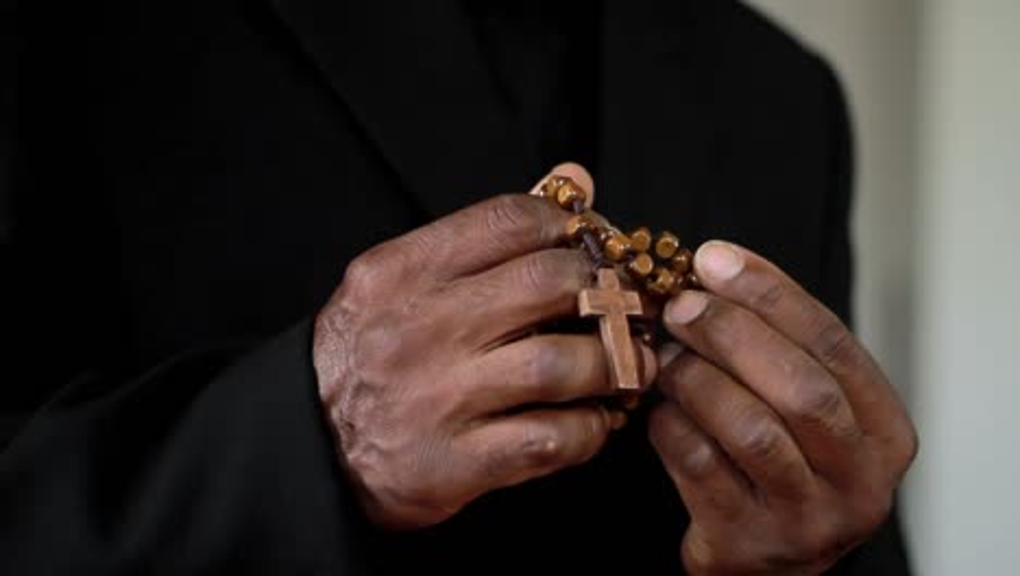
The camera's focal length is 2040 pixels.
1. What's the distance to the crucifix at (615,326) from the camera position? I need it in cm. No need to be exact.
64 centimetres
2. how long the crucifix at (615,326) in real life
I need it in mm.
39 millimetres
